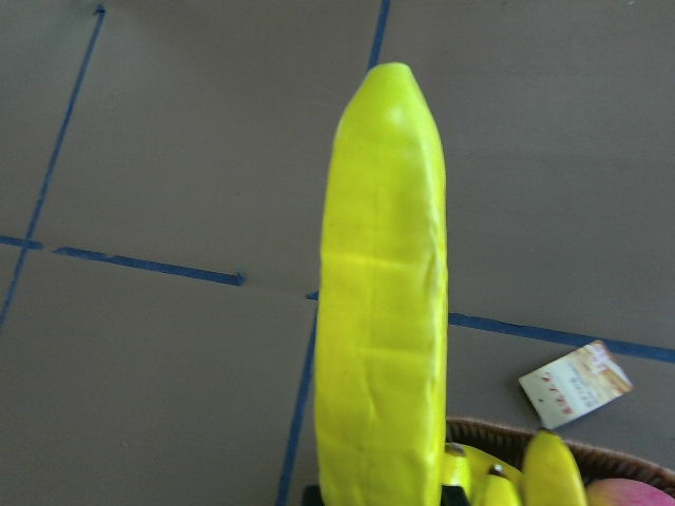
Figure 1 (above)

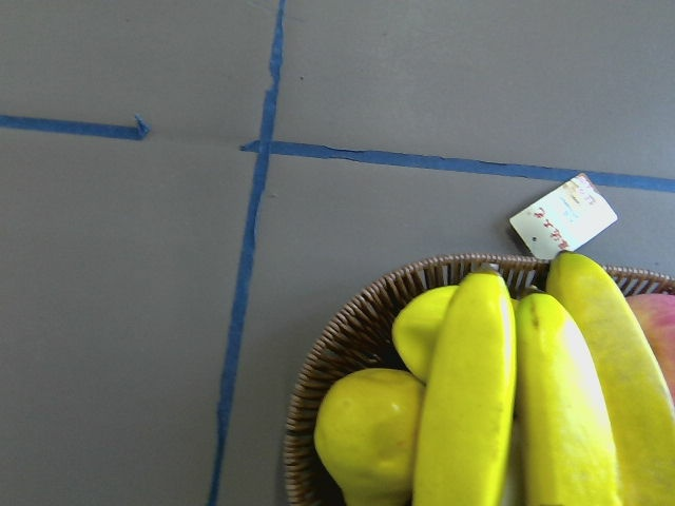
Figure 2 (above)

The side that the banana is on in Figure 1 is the right.
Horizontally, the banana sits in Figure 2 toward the right.
